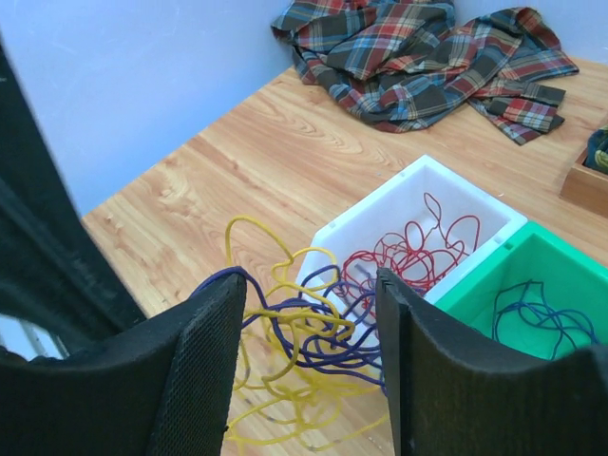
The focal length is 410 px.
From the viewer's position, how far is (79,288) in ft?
0.334

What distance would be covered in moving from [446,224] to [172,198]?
0.360m

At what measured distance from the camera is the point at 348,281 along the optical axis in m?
0.408

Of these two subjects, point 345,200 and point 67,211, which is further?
point 345,200

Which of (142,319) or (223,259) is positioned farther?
(223,259)

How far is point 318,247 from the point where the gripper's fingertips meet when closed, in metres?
0.225

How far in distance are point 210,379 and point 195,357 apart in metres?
0.015

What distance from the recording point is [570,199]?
0.421m

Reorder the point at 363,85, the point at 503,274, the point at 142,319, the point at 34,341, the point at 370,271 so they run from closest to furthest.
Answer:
the point at 142,319
the point at 503,274
the point at 370,271
the point at 34,341
the point at 363,85

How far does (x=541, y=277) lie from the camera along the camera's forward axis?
34.3 cm

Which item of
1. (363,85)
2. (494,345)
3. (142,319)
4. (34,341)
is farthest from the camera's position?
(363,85)

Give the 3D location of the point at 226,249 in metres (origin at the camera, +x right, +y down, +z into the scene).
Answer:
(-0.090, 0.025, 0.487)

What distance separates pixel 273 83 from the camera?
68.5 centimetres

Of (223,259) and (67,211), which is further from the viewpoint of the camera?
(223,259)

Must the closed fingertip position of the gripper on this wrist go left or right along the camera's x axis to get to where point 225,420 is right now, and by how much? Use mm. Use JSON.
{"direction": "left", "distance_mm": 26}

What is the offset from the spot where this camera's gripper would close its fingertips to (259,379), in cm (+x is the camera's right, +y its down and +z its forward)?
(-4.3, 12.2, 23.4)

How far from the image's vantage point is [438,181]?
1.286 ft

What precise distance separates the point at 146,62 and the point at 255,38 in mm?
191

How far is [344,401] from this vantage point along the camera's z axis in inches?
13.99

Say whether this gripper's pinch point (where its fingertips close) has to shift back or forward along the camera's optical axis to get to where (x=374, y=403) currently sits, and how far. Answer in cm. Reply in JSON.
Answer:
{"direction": "forward", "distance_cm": 20.0}

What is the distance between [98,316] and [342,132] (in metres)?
0.502

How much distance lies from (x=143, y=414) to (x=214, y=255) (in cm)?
42.7

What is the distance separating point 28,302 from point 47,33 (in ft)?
1.704

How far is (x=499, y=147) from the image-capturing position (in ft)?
1.620

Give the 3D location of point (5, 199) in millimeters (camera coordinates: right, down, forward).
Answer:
(-61, -6, 87)

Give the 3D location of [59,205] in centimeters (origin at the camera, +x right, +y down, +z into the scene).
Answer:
(-5.6, -0.5, 9.6)

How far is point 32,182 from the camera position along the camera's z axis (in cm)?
9.1
